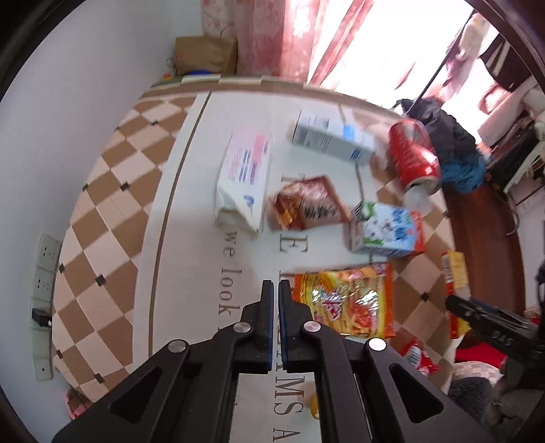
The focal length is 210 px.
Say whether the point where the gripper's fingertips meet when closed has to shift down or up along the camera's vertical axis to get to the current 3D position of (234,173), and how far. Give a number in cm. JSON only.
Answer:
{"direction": "up", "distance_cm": 8.9}

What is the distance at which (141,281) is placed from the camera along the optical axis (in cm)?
17.8

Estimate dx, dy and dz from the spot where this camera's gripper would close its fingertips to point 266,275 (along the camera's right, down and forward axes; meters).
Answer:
(-0.006, 0.007, 0.066)

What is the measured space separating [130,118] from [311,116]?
30.1cm

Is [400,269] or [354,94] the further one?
[354,94]

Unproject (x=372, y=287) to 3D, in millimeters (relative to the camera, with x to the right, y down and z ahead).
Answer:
(95, 54, 180)

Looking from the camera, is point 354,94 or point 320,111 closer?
point 320,111

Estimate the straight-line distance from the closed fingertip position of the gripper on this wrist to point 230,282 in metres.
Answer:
0.073

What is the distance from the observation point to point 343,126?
239mm

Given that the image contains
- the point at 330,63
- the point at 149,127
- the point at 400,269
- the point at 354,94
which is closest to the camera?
the point at 400,269

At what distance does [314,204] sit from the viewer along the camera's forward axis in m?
0.202

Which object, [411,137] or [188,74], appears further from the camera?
[188,74]

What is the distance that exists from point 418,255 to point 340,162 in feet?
0.505

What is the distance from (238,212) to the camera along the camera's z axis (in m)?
0.186

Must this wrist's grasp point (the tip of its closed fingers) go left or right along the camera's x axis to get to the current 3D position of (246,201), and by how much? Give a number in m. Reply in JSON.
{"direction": "left", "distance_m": 0.024}

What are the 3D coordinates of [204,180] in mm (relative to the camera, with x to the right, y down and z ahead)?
(-79, -57, 227)

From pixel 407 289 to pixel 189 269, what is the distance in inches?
9.47

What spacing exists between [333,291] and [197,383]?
14.9 centimetres

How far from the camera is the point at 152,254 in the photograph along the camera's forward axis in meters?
0.190

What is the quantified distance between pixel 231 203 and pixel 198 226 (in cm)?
5.0

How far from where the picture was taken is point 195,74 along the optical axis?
28.92 inches

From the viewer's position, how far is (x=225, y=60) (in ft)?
2.359

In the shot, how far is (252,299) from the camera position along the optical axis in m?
0.187

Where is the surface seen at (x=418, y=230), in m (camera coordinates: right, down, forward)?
(0.163, 0.000, 0.195)

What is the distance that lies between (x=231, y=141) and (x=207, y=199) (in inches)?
2.66

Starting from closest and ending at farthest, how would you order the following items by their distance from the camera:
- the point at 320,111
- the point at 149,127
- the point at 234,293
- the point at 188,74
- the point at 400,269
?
the point at 234,293
the point at 400,269
the point at 149,127
the point at 320,111
the point at 188,74

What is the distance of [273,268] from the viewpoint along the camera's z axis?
199mm
